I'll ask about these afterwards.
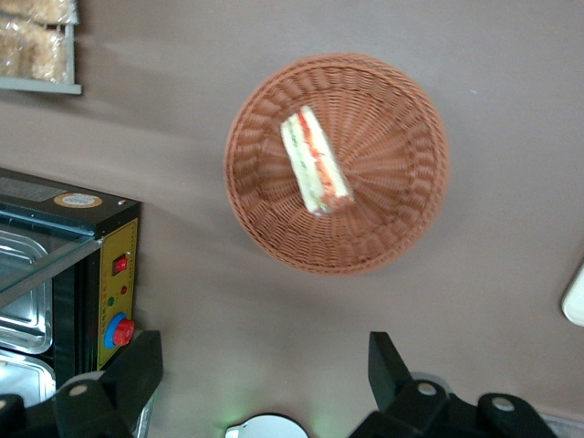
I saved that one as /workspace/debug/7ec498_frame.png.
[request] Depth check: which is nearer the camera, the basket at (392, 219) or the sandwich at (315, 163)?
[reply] The sandwich.
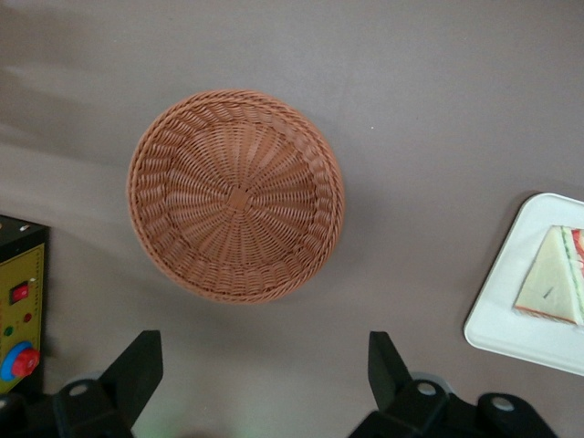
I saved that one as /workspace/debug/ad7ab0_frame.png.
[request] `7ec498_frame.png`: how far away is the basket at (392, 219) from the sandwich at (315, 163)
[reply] 16 centimetres.
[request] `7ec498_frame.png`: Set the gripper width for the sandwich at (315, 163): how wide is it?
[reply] 5 centimetres.
